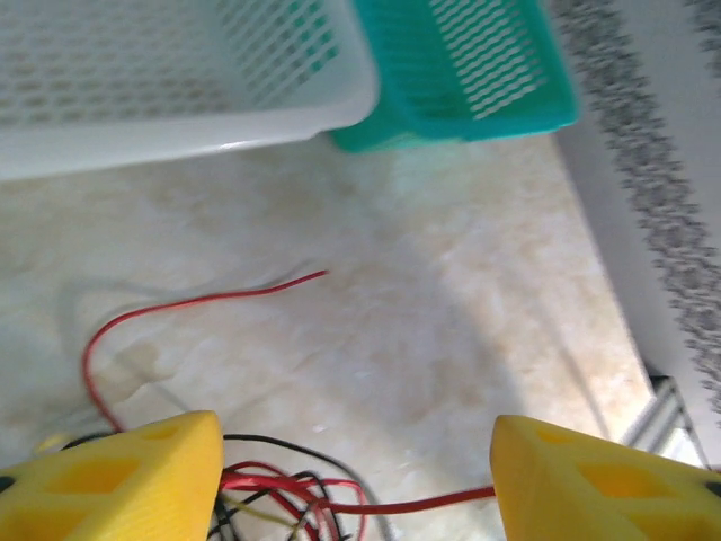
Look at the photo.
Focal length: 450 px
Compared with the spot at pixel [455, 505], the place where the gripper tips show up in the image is higher.
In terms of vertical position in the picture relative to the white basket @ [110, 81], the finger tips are further down.
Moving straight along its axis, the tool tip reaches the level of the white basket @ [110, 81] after 0.228 meters.
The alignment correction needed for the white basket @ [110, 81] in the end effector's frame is 0.154 meters to the left and 0.060 meters up.
